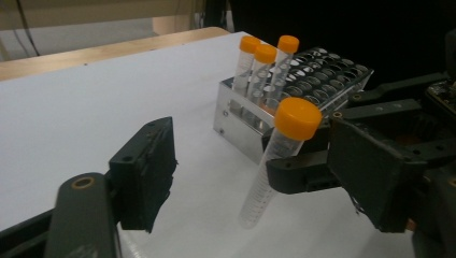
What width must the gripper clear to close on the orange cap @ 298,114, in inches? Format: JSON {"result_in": 0.8}
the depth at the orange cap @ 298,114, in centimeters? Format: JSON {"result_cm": 10.8}
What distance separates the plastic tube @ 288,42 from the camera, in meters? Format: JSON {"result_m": 0.247}
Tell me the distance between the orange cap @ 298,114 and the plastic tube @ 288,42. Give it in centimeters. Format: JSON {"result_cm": 16.6}
